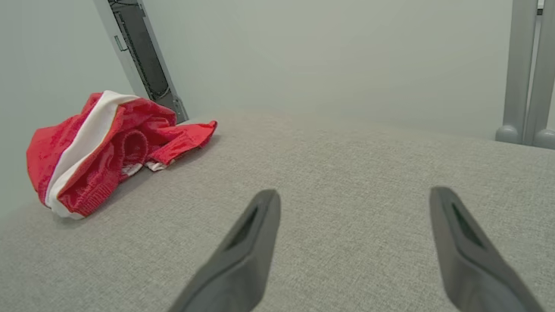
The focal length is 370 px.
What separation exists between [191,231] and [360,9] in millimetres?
567

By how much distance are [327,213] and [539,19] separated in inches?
19.60

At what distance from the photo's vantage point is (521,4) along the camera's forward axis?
53.0cm

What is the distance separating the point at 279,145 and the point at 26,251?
26.7 cm

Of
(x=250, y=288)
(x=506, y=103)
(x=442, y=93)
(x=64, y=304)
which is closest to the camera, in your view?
(x=250, y=288)

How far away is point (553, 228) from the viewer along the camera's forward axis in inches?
8.99

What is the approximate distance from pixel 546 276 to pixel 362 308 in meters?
0.113

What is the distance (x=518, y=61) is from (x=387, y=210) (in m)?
0.463

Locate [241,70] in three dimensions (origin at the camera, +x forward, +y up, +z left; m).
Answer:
(1.018, 0.224, 0.090)

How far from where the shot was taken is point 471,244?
8.0cm

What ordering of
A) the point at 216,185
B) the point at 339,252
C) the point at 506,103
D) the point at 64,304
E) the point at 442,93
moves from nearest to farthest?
the point at 339,252 < the point at 64,304 < the point at 216,185 < the point at 506,103 < the point at 442,93

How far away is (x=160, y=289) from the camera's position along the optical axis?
28.3 centimetres

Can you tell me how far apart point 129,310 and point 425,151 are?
11.45 inches

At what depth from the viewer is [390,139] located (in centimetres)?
40.5

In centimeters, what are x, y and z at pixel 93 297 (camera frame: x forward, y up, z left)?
(29.9, -10.6, 13.6)

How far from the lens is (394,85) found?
74.0 centimetres

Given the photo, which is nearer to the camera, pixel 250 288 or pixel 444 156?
pixel 250 288

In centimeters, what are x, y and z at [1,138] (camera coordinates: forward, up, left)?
(81.0, 3.3, 52.9)

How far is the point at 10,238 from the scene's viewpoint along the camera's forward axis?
1.386ft

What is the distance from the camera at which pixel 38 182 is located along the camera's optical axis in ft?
1.335

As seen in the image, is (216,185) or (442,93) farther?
(442,93)

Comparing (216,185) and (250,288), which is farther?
(216,185)

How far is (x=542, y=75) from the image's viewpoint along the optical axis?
0.552 metres
